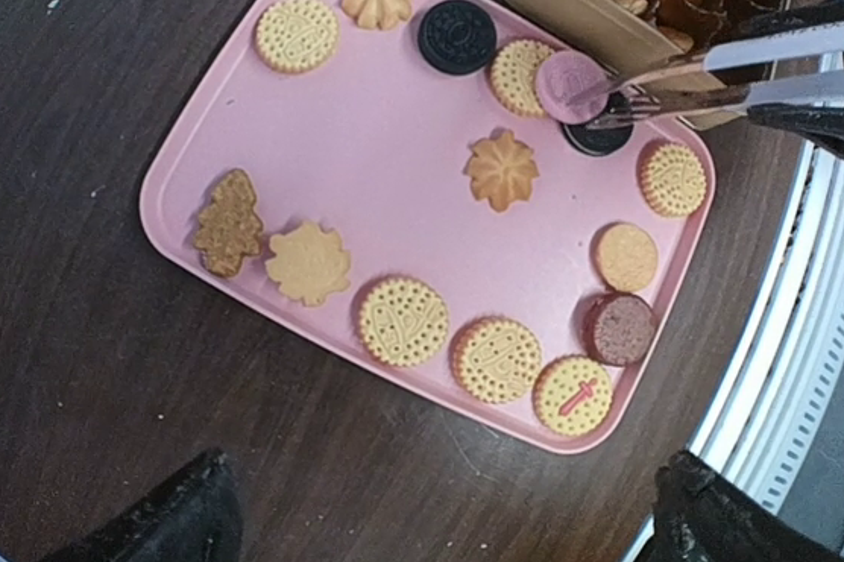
offset from gripper axis to the pink tray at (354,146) ... 5 centimeters to the left and 1 centimeter up
distance from camera to the pink tray ... 28 centimeters
